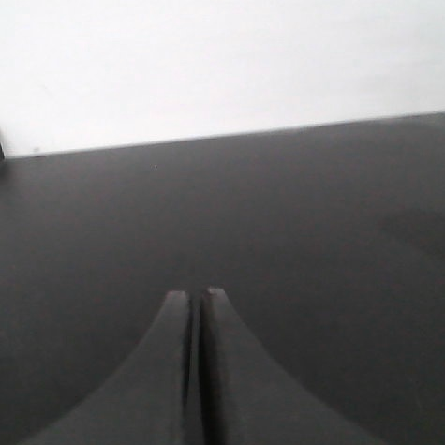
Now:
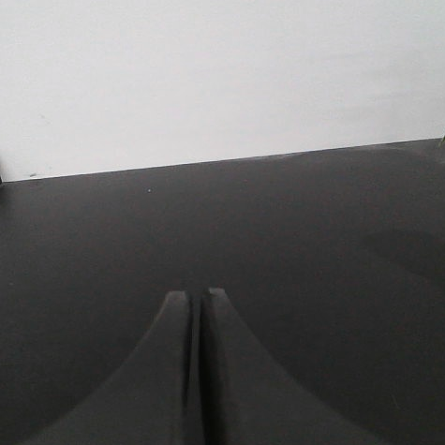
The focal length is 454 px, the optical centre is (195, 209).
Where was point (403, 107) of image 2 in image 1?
[422, 76]
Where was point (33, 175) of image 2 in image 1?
[36, 150]
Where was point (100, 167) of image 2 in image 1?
[105, 141]
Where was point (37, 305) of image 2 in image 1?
[40, 292]
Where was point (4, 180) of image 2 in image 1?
[6, 155]
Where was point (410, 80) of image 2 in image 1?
[431, 47]
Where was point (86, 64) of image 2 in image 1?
[88, 32]
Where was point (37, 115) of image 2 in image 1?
[39, 88]
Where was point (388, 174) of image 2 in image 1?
[406, 149]
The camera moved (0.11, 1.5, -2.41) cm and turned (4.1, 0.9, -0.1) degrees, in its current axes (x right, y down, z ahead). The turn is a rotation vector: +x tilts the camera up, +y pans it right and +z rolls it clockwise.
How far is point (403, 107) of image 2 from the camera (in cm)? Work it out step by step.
In image 1: (422, 76)
Lens distortion: small
With the camera's turn undone = (422, 76) rotated by (-4.1, -0.9, 0.1) degrees = (409, 112)
Disparity in x = 409 - 403 = 6 px, too small to triangulate
Estimated depth ~ 87.1 cm
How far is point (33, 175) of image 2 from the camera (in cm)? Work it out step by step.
In image 1: (36, 150)
Lens distortion: small
With the camera's turn undone = (36, 150) rotated by (-4.1, -0.9, 0.1) degrees = (29, 182)
Disparity in y = 182 - 175 = 7 px, too small to triangulate
Estimated depth ~ 86.4 cm
